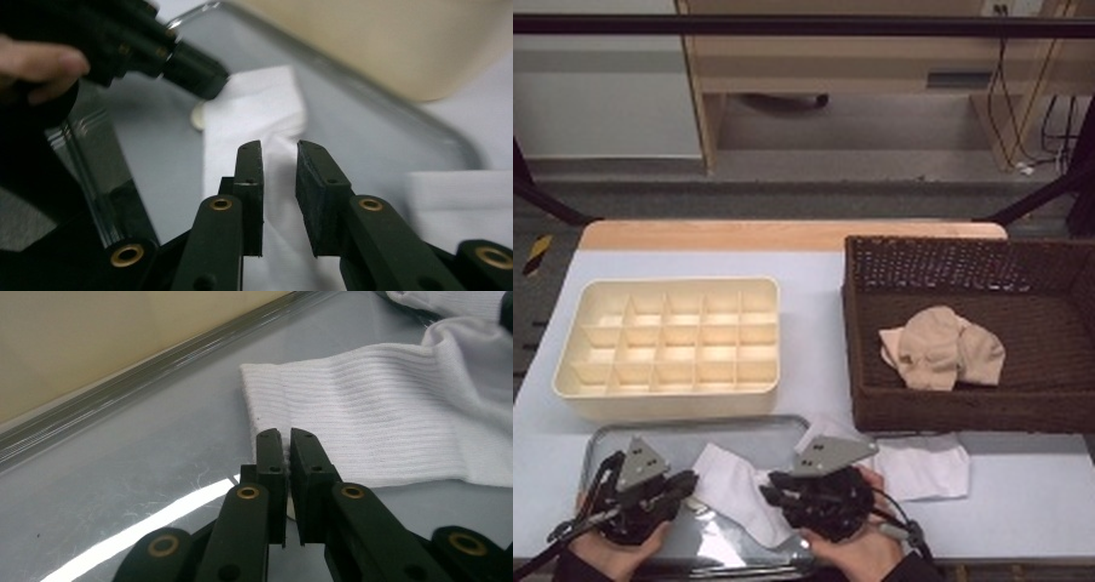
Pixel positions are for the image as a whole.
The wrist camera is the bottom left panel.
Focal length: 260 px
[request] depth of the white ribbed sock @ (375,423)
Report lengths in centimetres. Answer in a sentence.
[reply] The distance between the lens and the white ribbed sock @ (375,423) is 11.1cm.
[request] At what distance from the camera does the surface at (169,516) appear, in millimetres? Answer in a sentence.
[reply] The surface at (169,516) has a depth from the camera of 113mm.
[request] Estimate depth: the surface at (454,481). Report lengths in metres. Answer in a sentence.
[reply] The z-distance from the camera to the surface at (454,481) is 0.109m.
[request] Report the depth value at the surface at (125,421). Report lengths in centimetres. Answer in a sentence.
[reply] From the viewpoint of this photo, the surface at (125,421) is 13.2cm away.
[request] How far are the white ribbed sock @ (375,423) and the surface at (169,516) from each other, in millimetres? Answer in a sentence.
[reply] The distance of the white ribbed sock @ (375,423) from the surface at (169,516) is about 96mm.
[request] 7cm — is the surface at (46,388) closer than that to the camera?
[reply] No
